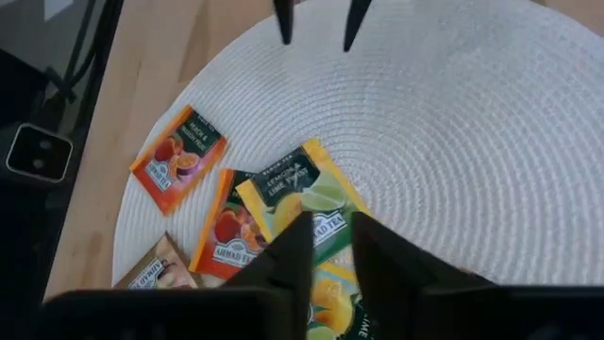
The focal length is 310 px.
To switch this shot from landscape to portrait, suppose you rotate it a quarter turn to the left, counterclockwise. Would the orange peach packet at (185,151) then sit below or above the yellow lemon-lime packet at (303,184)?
below
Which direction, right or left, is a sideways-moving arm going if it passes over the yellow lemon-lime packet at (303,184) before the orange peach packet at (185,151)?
left
